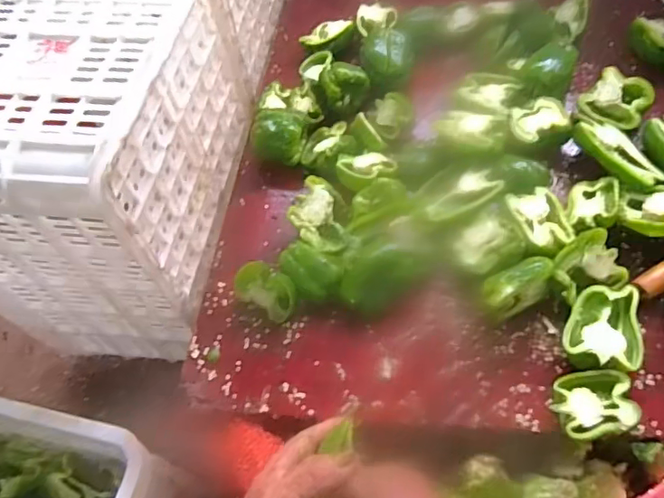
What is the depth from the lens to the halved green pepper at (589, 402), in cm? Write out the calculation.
Edge pixels: (548, 406), (639, 406)
Physical size across the line of sight ≈ 9.3 cm
Size in pixels = 639 − 548 = 91 px
Focal length ≈ 540 px
Distance from the camera = focal length × physical size ÷ size in pixels = 540 × 9.3 ÷ 91 = 55.2 cm
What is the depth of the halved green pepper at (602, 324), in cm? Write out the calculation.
Edge pixels: (601, 285), (601, 368)
Physical size across the line of sight ≈ 9.3 cm
Size in pixels = 368 − 285 = 83 px
Distance from the camera = focal length × physical size ÷ size in pixels = 540 × 9.3 ÷ 83 = 60.5 cm
